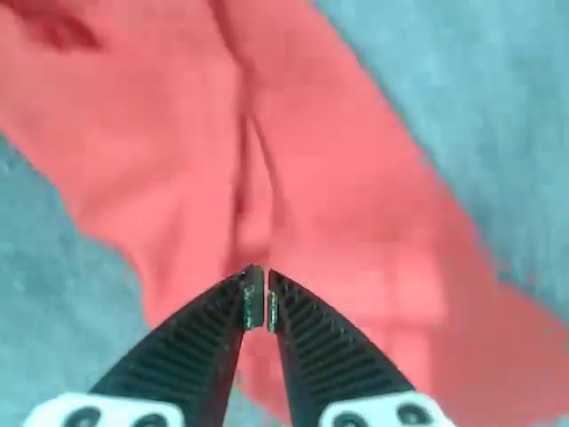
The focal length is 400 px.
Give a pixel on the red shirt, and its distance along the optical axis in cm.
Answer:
(302, 170), 17.1 cm

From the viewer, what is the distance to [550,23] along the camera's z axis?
0.152 metres

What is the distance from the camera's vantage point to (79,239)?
0.591 feet

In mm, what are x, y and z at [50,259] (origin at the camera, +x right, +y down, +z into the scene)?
(-111, 21, 184)

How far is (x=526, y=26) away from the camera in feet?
0.498

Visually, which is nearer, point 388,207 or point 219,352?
point 219,352

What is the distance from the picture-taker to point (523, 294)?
0.649 feet

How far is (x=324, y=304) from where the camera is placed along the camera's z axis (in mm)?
116

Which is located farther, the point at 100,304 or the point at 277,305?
the point at 100,304

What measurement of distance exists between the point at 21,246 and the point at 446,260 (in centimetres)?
19.5

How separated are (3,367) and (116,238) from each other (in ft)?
0.342

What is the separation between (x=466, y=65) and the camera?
15.7cm

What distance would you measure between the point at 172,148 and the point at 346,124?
0.237ft

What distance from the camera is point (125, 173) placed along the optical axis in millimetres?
169

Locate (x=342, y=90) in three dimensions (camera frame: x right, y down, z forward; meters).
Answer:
(0.020, -0.049, 0.159)

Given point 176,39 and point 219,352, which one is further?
point 176,39

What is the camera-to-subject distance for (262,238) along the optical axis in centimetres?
18.3

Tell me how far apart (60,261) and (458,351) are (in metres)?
0.200
